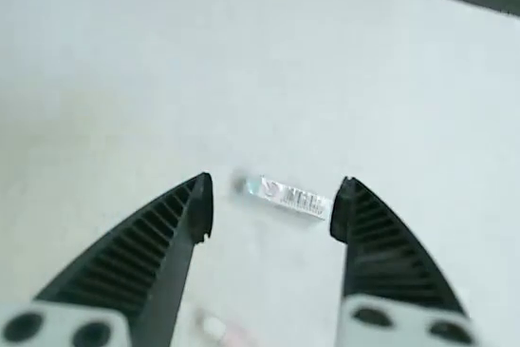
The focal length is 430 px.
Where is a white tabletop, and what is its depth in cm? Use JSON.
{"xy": [114, 34], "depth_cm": 33.1}
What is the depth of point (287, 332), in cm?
27.3
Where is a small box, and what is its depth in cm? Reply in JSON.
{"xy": [288, 198], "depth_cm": 28.9}
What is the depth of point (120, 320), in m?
0.074
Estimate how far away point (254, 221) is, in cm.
29.6
